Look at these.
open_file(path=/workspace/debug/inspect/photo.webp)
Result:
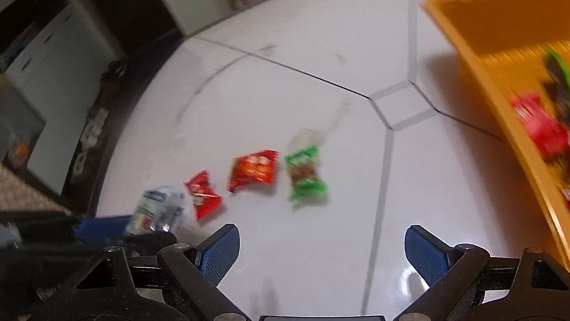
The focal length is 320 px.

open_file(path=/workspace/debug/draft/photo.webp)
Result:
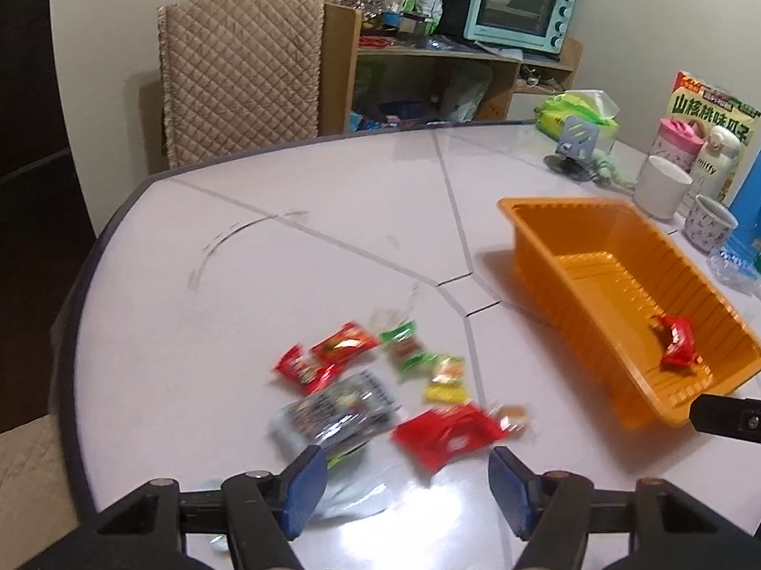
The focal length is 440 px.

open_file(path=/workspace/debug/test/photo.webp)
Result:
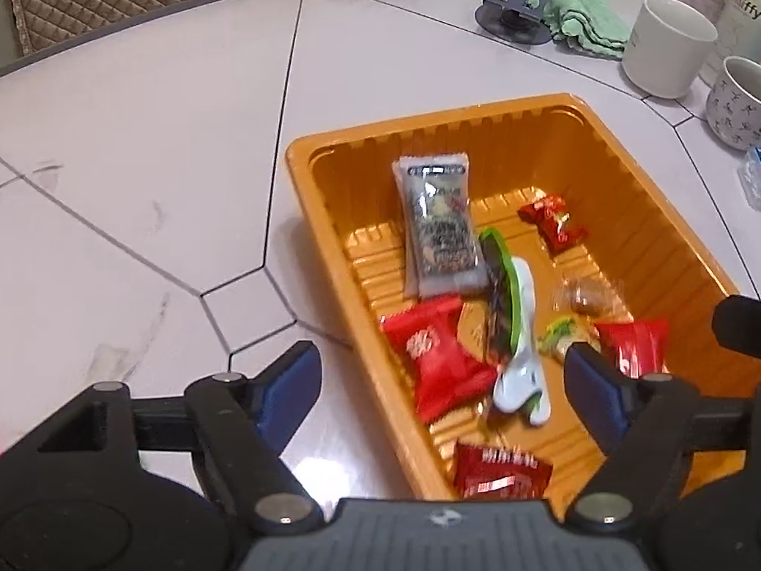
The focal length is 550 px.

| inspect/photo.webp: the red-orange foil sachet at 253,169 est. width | 2.5 cm. |
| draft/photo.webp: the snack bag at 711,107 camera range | 60.5 cm. |
